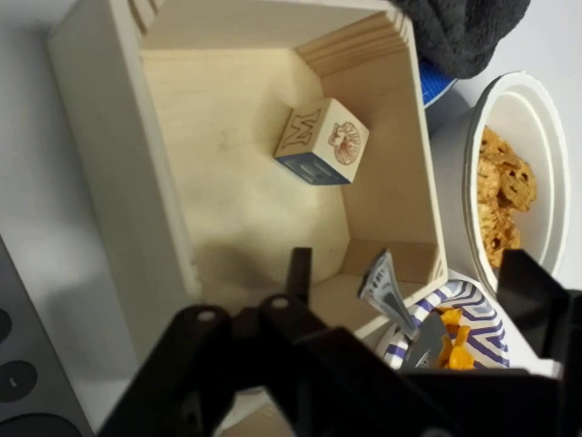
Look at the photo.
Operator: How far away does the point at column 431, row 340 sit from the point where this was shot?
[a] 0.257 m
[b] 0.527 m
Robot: [a]
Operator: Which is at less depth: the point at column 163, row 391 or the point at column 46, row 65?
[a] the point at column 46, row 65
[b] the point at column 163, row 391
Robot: [b]
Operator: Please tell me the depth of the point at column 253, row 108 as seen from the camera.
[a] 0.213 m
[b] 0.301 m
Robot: [a]
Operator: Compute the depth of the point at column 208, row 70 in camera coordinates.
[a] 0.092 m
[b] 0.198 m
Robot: [b]
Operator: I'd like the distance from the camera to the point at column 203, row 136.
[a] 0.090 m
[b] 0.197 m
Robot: [b]
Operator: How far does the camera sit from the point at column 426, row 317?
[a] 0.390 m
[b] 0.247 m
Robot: [b]
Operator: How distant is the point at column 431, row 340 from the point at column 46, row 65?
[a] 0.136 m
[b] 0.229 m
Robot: [b]
